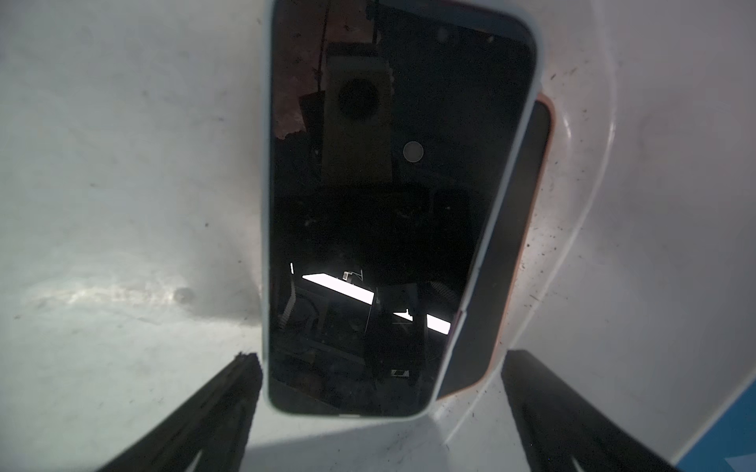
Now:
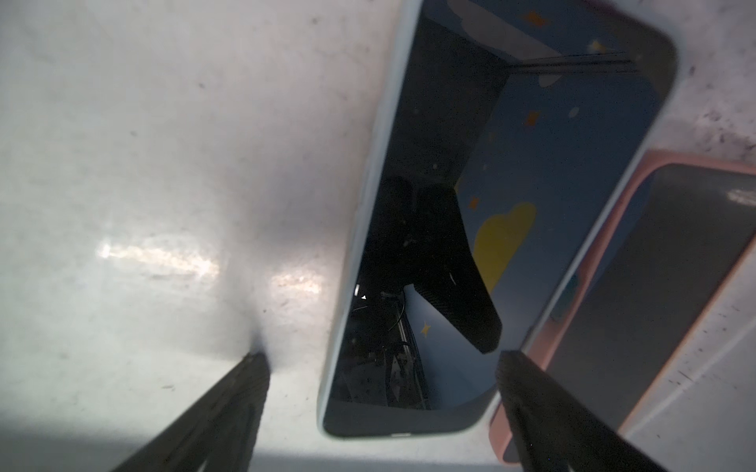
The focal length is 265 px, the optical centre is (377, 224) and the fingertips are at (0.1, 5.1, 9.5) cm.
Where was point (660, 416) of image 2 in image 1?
[522, 338]
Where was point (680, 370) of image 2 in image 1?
[530, 294]
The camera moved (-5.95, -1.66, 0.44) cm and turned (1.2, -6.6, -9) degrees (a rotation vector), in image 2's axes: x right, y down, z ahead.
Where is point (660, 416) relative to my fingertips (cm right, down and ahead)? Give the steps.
Same point in image 1: (522, 338)
Lens distortion: small
Corrected for the turn = (522, 338) rotated by (-1.2, 6.6, 9) degrees = (544, 379)
Disparity in x = 544 - 660 = -116 px
Pixels from centre = 544 - 377 = 167 px
Depth = (focal length × move right - pixels from centre × move ahead) / disparity = (265 × (-5.95) - 167 × 0.44) / (-116) = (-1576.75 - 73.48) / (-116) = -1650.23 / (-116) = 14.2 cm
Right of the camera ≈ 15.1 cm
Down from the camera ≈ 9.6 cm
From the fingertips = (right, down, depth) - fingertips = (15.1, 9.6, 14.2) - (0.1, 5.1, 9.5) = (15.0, 4.5, 4.7) cm
Would the fingertips close on that exact spot? no
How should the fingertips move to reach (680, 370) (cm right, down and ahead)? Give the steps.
Same point in image 1: (530, 294)
Lens distortion: small
Corrected for the turn = (530, 294) rotated by (-1.2, 6.6, 9) degrees = (560, 333)
Disparity in x = 560 - 680 = -120 px
Pixels from centre = 560 - 377 = 183 px
Depth = (focal length × move right - pixels from centre × move ahead) / disparity = (265 × (-5.95) - 183 × 0.44) / (-120) = (-1576.75 - 80.52) / (-120) = -1657.27 / (-120) = 13.8 cm
Right of the camera ≈ 15.8 cm
Down from the camera ≈ 7.2 cm
From the fingertips = (right, down, depth) - fingertips = (15.8, 7.2, 13.8) - (0.1, 5.1, 9.5) = (15.7, 2.1, 4.3) cm
Would the fingertips close on that exact spot? no
